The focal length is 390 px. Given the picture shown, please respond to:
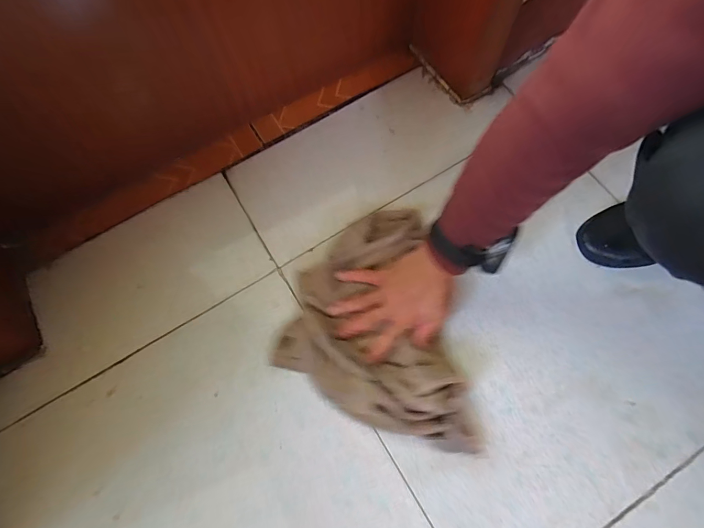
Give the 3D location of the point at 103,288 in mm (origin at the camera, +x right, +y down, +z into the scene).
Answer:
(-375, 38, 594)

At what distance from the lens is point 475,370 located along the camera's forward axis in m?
0.528

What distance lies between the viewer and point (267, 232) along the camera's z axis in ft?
2.037

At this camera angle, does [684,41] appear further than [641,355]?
No

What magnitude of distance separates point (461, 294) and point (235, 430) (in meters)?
0.360

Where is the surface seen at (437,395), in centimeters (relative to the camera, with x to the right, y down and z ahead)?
(10.2, 15.7, 46.9)

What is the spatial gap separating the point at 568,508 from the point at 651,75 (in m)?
0.471

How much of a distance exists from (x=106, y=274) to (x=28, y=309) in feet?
0.365

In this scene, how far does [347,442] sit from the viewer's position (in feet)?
1.669

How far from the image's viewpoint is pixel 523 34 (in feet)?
2.060

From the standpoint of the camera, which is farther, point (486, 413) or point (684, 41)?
point (486, 413)

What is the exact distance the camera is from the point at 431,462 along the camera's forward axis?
0.499m

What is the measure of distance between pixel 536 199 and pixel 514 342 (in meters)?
0.235

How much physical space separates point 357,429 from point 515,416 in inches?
8.12

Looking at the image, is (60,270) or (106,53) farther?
(60,270)

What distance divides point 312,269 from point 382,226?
0.129 meters

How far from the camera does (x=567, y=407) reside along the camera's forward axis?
51.2cm

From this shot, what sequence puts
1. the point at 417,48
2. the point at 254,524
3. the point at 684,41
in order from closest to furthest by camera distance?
the point at 684,41 < the point at 254,524 < the point at 417,48

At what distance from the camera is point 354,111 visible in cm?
67.1

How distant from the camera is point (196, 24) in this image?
0.561m

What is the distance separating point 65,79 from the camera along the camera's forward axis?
1.611 ft

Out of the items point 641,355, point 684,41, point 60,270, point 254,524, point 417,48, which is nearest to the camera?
point 684,41

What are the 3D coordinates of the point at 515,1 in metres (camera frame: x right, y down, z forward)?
(0.224, -0.360, 0.540)
